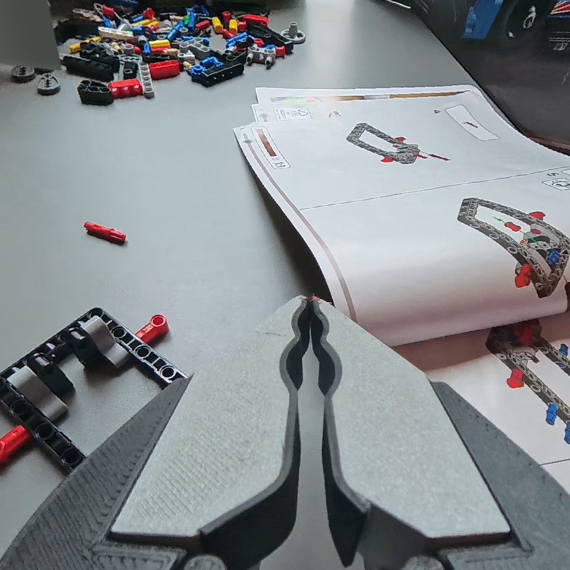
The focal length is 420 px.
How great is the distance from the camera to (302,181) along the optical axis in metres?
0.257

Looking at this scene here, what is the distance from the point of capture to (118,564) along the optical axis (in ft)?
0.186

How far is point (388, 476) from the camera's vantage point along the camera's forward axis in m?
0.068

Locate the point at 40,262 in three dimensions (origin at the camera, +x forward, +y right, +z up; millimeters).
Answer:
(232, -126, 8)

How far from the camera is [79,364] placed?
0.629ft

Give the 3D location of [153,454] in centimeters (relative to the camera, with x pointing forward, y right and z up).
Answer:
(7.6, -2.4, -3.2)

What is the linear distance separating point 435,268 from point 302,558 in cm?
12.8

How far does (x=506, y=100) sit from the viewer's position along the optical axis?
0.353 m

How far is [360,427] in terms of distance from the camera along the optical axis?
80 mm

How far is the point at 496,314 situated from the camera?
185 millimetres

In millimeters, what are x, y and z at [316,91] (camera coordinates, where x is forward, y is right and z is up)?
(363, 28, 149)

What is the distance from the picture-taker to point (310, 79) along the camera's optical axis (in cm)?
37.8

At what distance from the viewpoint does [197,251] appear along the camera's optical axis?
0.790ft

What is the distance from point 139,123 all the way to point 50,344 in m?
0.190

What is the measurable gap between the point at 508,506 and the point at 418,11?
0.528 metres
